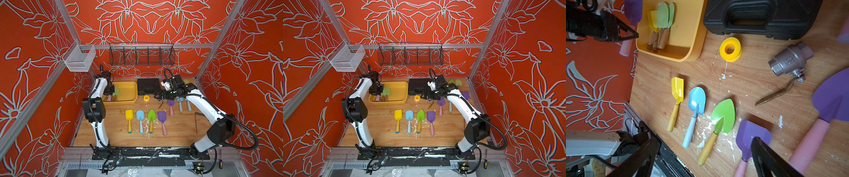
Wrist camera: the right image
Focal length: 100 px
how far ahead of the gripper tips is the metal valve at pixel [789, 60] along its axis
The metal valve at pixel [789, 60]: 13.3 centimetres.
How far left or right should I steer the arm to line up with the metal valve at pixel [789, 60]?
16.4 centimetres to the right or so.
